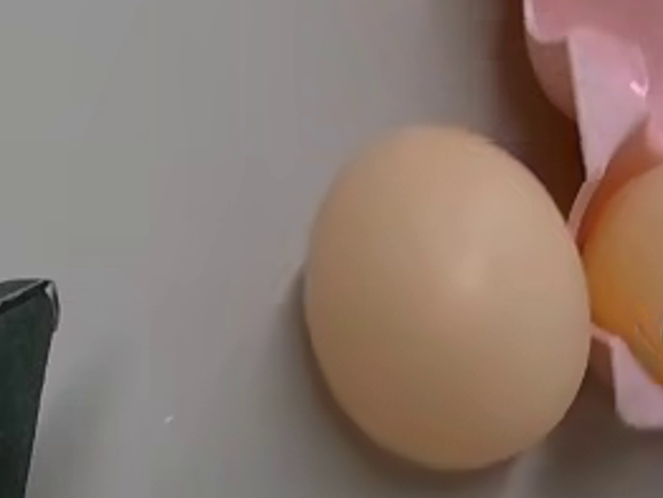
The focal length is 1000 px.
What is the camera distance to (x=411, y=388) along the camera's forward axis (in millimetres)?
125

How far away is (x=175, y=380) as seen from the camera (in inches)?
5.47

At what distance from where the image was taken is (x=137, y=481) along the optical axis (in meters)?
0.131

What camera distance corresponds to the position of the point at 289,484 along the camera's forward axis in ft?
0.453

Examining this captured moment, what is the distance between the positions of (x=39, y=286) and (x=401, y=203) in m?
0.051

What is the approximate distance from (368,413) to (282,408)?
17 mm

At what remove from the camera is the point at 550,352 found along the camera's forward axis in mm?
128

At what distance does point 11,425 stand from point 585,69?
98 millimetres

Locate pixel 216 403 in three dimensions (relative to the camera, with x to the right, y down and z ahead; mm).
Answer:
(-16, 22, 139)

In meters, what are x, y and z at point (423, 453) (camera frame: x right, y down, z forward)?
(0.012, 0.027, 0.131)

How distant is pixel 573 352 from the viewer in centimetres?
13.2

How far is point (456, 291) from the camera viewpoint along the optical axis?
0.125 metres

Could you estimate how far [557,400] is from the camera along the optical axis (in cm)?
13.1

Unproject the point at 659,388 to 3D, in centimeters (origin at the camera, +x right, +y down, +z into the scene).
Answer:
(4.2, 1.8, 13.1)

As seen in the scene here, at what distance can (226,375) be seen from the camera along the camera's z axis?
142 millimetres
